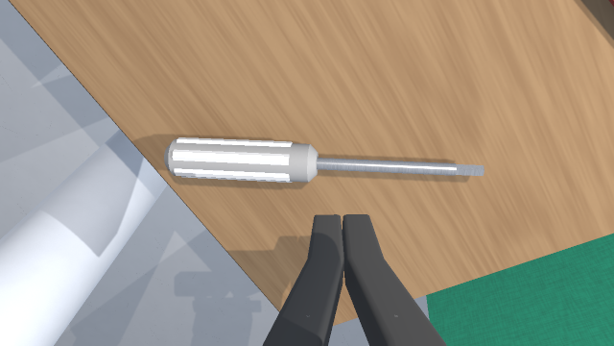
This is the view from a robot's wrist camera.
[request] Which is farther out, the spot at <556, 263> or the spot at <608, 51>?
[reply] spot at <556, 263>
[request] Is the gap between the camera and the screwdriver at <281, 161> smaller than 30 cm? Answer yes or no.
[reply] yes
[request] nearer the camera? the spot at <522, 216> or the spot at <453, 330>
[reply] spot at <522, 216>
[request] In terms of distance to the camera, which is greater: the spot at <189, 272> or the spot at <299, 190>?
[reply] spot at <189, 272>
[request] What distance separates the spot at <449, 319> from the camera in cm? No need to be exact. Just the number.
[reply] 49
